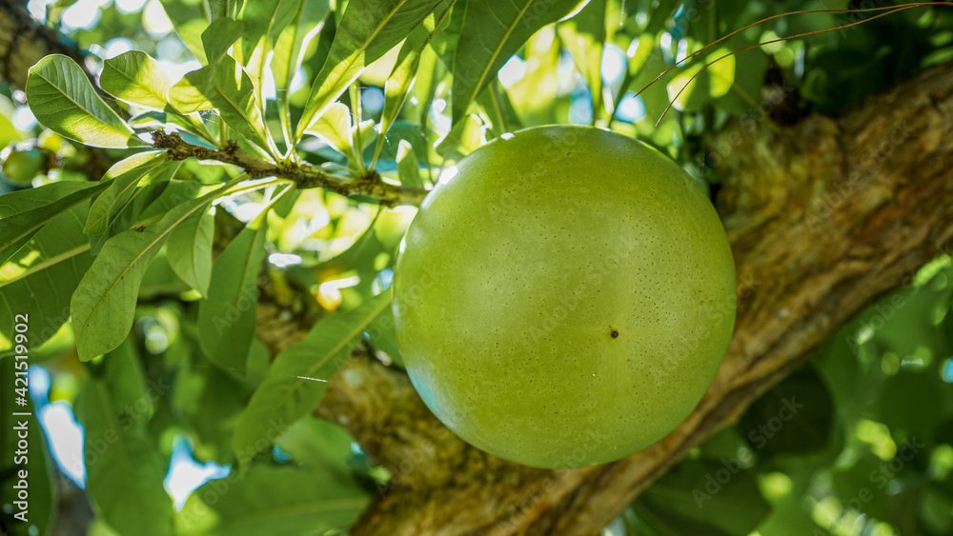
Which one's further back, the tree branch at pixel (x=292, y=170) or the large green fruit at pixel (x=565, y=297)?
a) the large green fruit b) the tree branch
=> b) the tree branch
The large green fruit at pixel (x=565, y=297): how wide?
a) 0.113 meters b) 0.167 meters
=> b) 0.167 meters
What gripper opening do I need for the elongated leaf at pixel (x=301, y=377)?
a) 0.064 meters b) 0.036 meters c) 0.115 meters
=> b) 0.036 meters
